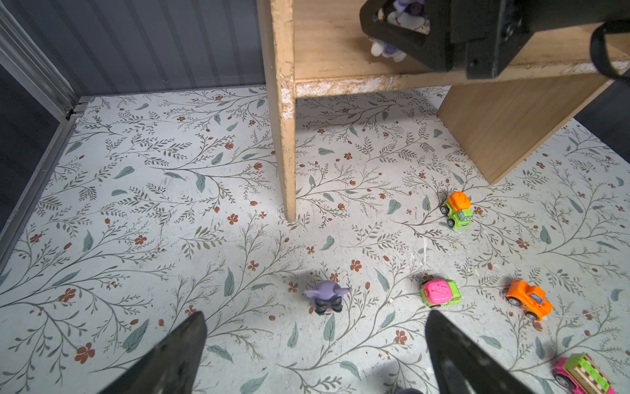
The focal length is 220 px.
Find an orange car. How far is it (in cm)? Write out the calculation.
Position in the image: (528, 299)
Edges: (522, 308), (539, 287)
Span in pixels = √((539 − 522)² + (308 − 287)²) = 27 px
Actual span ≈ 3.4 cm
Distance = focal length × actual span / span in pixels = 220 × 3.4 / 27 = 27.7 cm
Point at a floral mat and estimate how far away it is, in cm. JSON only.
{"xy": [136, 204], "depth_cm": 34.5}
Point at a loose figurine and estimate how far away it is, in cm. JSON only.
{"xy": [325, 299], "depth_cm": 24.5}
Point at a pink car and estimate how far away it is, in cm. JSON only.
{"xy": [440, 292], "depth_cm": 27.4}
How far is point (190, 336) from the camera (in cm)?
8.3
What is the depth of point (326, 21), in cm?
23.1
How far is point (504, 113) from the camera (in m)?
0.373
